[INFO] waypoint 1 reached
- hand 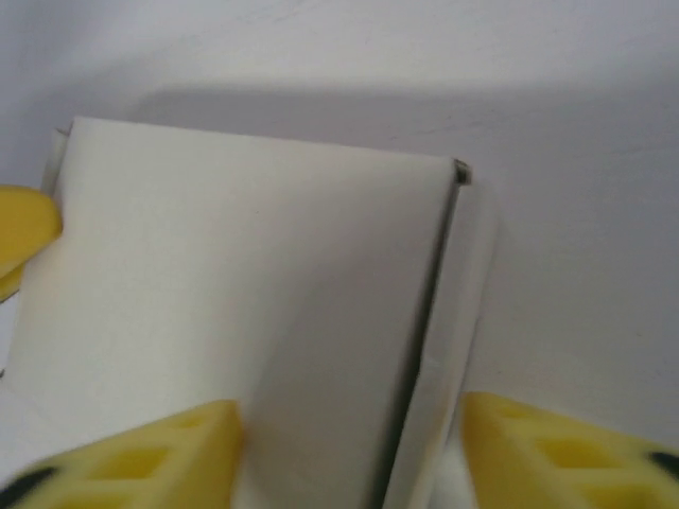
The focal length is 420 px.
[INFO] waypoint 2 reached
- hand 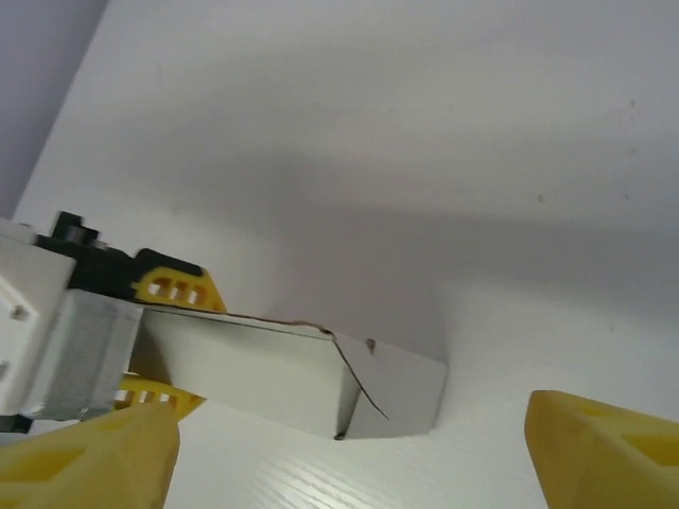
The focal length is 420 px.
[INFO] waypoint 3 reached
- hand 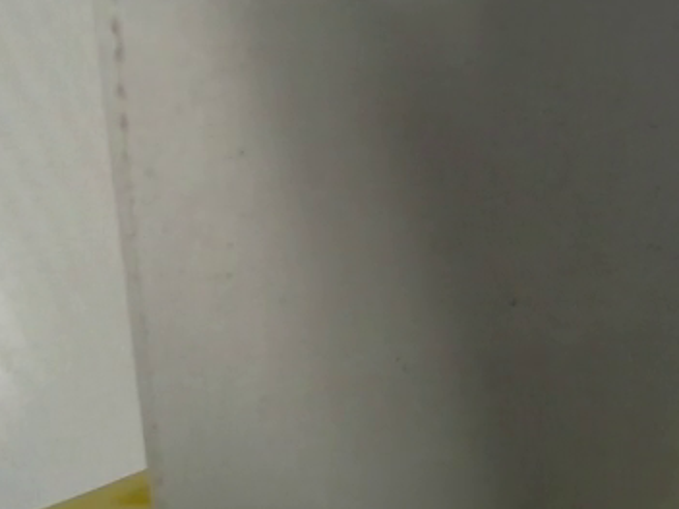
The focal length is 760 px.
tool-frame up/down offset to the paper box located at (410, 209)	5 cm up
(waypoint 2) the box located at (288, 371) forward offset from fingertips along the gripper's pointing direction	6 cm
